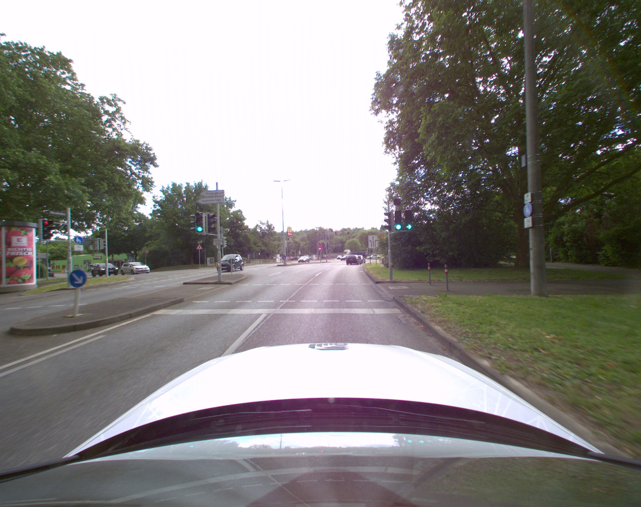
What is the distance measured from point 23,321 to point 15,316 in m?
1.31

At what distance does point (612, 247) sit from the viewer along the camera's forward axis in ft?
59.3

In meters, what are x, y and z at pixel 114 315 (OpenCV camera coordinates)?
(-4.95, 1.47, 5.64)

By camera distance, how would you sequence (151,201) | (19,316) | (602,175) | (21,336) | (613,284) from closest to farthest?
(21,336) → (19,316) → (613,284) → (602,175) → (151,201)

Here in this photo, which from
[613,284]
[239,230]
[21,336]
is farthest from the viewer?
[239,230]

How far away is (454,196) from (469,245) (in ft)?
16.5

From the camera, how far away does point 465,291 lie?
8470 millimetres

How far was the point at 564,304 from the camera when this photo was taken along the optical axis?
5620 mm

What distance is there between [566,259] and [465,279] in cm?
2004

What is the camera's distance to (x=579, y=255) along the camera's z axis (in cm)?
2146

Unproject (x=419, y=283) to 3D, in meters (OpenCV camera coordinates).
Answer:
(4.31, 1.43, 10.98)

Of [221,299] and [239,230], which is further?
[239,230]

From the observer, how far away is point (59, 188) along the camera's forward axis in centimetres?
1628

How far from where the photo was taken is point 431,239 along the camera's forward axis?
19133mm

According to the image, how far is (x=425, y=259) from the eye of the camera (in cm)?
2064

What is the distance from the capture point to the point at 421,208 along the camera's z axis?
20.1m

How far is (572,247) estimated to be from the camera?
73.4ft

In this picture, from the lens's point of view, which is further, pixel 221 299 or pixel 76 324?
pixel 221 299

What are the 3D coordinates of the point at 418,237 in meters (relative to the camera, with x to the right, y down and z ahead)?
(8.07, -1.25, 20.76)

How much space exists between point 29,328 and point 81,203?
17394 mm

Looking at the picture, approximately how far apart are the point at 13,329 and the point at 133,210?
27673 millimetres

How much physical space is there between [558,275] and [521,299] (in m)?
8.95

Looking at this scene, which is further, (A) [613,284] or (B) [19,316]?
(A) [613,284]
